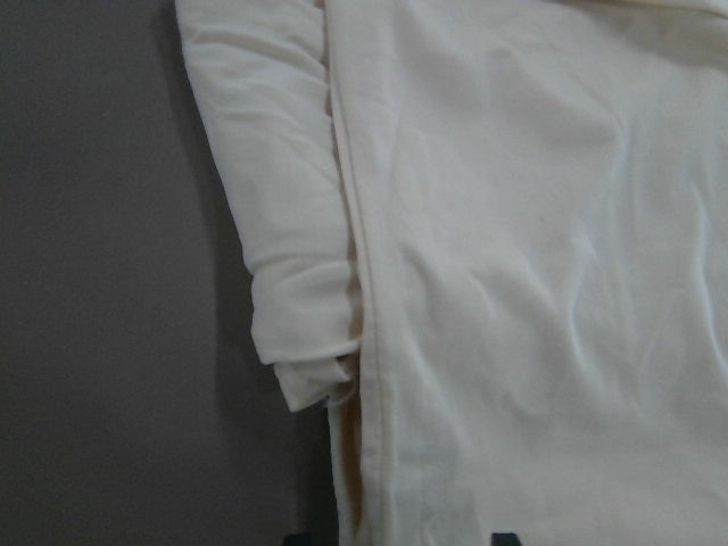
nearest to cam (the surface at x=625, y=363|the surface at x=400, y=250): the surface at x=400, y=250
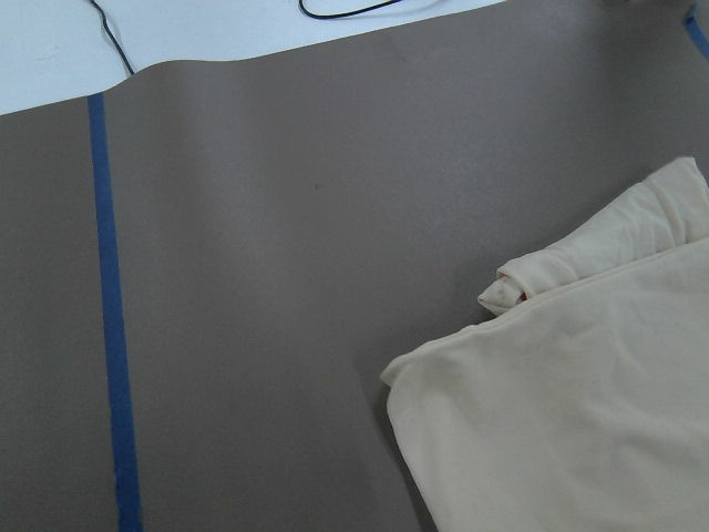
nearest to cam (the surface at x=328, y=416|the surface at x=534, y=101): the surface at x=328, y=416
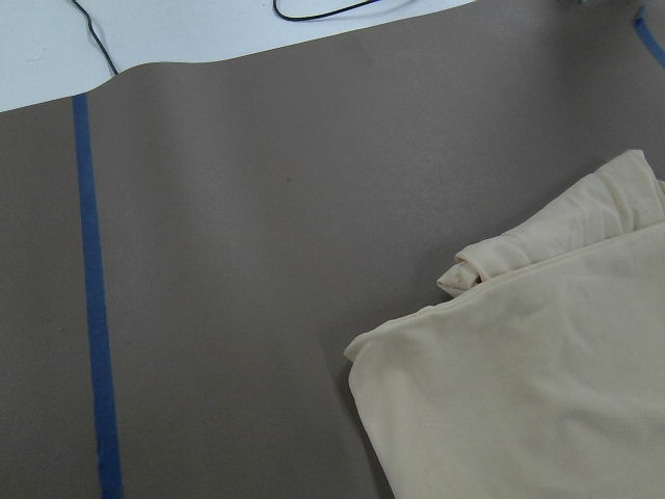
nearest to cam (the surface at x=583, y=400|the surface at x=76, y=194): the surface at x=583, y=400
